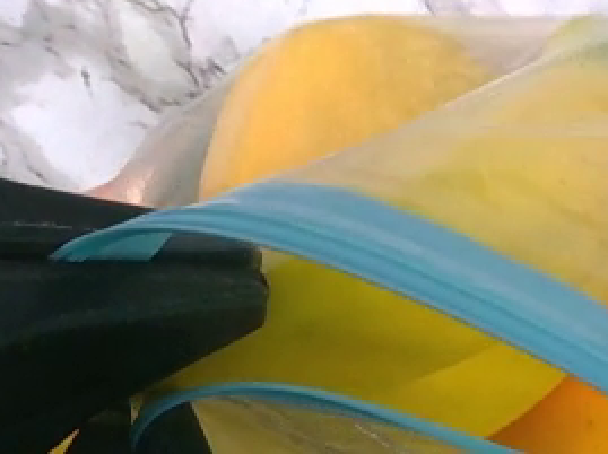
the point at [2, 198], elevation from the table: 274 mm
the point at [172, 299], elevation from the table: 256 mm
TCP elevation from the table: 225 mm
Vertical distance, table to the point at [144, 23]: 0 mm
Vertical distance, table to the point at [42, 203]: 269 mm
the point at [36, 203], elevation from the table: 270 mm
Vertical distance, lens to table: 349 mm
